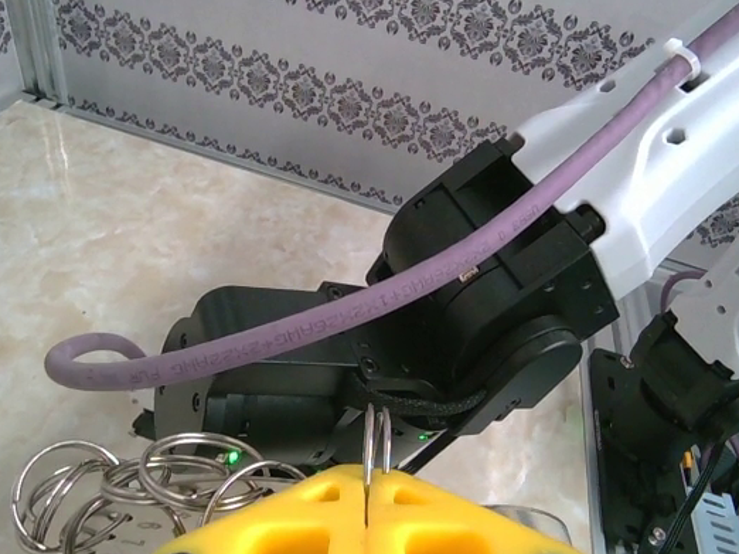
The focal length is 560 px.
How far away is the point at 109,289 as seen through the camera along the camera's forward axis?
1.615ft

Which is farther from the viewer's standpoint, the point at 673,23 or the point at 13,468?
the point at 673,23

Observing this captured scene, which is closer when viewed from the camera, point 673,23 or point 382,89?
point 673,23

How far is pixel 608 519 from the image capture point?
1.373 feet

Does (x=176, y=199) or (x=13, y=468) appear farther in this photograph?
(x=176, y=199)

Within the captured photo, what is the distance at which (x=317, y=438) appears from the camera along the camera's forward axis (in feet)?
0.642

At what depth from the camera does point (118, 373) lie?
145 millimetres

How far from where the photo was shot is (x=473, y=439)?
45.5 cm

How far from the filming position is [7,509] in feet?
1.122

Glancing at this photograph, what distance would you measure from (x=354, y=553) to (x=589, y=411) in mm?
492

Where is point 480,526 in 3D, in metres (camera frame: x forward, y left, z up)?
(0.071, -0.014, -0.032)

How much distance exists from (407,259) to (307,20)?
0.525 metres

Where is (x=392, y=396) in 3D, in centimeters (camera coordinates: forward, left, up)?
(19.1, -0.8, -4.1)

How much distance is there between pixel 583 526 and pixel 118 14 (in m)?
0.749

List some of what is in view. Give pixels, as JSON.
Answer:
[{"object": "keyring", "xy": [374, 442]}, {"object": "purple cable", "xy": [344, 320]}]

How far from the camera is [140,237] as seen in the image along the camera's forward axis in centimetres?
55.0

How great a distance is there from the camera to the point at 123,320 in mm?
470

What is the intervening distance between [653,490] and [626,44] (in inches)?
17.18
